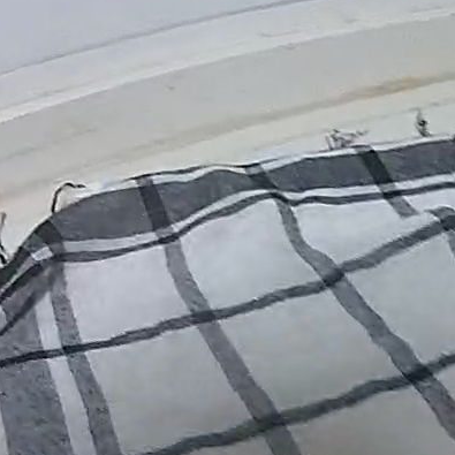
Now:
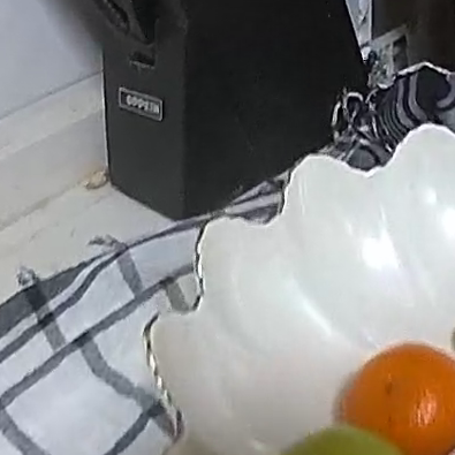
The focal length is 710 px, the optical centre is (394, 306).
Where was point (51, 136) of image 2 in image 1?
out of view
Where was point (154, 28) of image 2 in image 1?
out of view
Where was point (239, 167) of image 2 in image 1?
out of view
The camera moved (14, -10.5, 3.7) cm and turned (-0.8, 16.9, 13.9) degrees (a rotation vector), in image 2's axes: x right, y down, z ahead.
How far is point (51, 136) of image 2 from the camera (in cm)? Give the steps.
Same point in image 1: out of view, so can't triangulate
Estimated depth ≈ 40.0 cm
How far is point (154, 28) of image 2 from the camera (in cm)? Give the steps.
Same point in image 1: out of view, so can't triangulate
Estimated depth ≈ 33.5 cm
